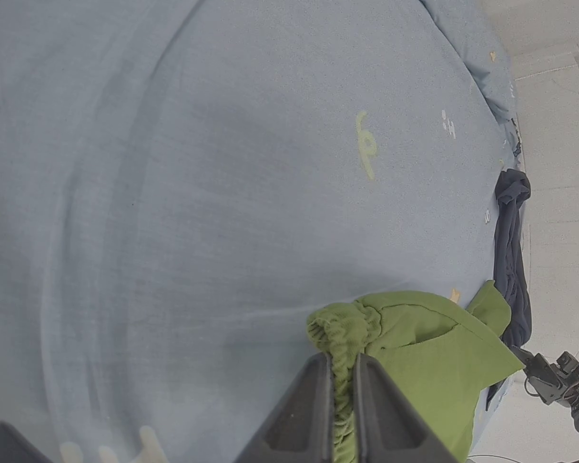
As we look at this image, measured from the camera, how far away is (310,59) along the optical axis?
0.143 metres

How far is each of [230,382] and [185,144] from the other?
110mm

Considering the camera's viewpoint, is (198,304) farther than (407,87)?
No

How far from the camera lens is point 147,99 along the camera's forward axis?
93 millimetres

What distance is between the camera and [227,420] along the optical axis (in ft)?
0.345

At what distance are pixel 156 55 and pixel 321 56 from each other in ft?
0.354

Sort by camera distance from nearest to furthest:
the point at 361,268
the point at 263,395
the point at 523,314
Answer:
the point at 263,395 → the point at 361,268 → the point at 523,314

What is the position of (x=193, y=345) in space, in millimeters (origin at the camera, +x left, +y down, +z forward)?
(43, 49, 101)

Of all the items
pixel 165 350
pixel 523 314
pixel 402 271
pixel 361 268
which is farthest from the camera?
pixel 523 314

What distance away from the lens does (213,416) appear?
4.01 inches

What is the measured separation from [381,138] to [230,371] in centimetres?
18.9

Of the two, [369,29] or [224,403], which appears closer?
[224,403]

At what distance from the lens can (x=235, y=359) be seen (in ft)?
0.364

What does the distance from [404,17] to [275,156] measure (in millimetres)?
292

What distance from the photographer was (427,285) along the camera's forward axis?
0.217 metres

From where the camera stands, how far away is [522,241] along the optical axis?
656mm

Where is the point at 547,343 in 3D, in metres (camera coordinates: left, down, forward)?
(-0.869, 0.411, 0.514)

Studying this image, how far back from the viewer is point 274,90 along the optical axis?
0.128m

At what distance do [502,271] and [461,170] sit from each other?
29.3cm

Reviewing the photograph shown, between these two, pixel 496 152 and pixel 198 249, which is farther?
pixel 496 152

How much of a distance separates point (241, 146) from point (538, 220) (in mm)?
1043

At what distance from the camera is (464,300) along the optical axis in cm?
28.3

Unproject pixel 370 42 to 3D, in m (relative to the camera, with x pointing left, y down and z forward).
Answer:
(-0.066, -0.174, 0.182)
